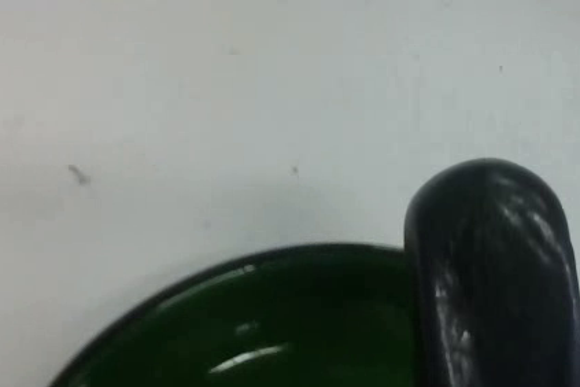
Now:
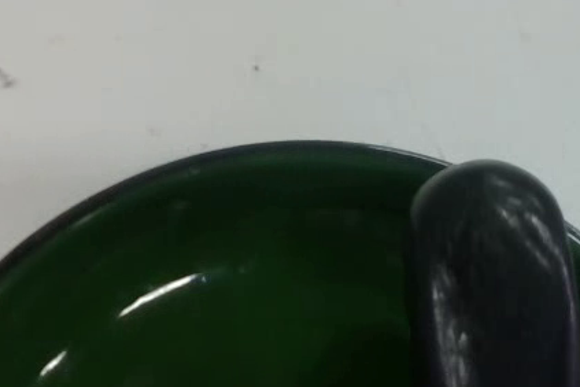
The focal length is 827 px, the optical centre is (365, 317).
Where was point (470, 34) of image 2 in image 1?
[479, 142]
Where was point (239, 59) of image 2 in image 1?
[280, 161]
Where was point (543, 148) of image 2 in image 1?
hidden
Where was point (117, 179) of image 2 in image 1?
[176, 265]
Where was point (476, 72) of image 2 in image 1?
hidden
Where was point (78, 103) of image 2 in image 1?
[143, 198]
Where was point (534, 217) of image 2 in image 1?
moved
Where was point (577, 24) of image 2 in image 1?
[571, 133]
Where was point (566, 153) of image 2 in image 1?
hidden
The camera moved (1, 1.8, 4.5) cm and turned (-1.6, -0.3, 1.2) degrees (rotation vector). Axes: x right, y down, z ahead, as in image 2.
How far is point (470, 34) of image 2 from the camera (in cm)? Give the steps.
In image 1: (479, 142)
Lens distortion: small
With the camera's turn undone = (479, 142) rotated by (1.6, 0.3, -1.2) degrees = (480, 115)
Parallax in y = 115 - 34 = 81 px
Pixels from centre = 115 - 317 = -202 px
Depth = (focal length * move down - pixels from centre * move ahead) / parallax = (827 * 1.8 - (-202) * 4.5) / 81 = (1488.6 - (-909)) / 81 = 2397.6 / 81 = 29.6 cm
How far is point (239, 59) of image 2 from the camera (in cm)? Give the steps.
In image 1: (280, 161)
Lens distortion: small
With the camera's turn undone = (280, 161) rotated by (1.6, 0.3, -1.2) degrees = (280, 139)
Parallax in y = 139 - 59 = 80 px
Pixels from centre = 139 - 317 = -178 px
Depth = (focal length * move down - pixels from centre * move ahead) / parallax = (827 * 1.8 - (-178) * 4.5) / 80 = (1488.6 - (-801)) / 80 = 2289.6 / 80 = 28.6 cm
